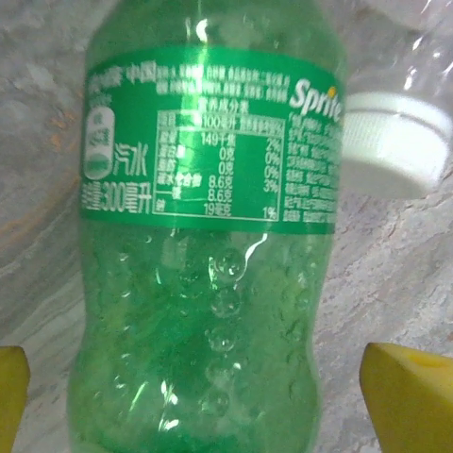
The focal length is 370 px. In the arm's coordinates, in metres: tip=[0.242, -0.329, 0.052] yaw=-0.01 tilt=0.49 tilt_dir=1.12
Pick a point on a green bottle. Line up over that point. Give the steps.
Green bottle: at (207, 189)
Where the gripper would land: (192, 366)
Error right in the picture ≈ -0.003 m
Error up in the picture ≈ 0.042 m
Picture right, in the arm's axes = (cos(yaw), sin(yaw)) = (cos(-0.01), sin(-0.01)) = (1.000, -0.010)
Picture up, in the arm's axes = (-sin(yaw), cos(yaw)) = (0.010, 1.000)
Move = error right × picture right + error up × picture up = -0.003 × (1.000, -0.010) + 0.042 × (0.010, 1.000) = (-0.003, 0.042) m
Target = tip + move = (0.242, -0.329) + (-0.003, 0.042) = (0.239, -0.287) m
Distance to move = √((-0.003)² + 0.042²) = 0.042 m
Lined up before moving (within 0.02 m)? 0.042 ≥ 0.02, so no
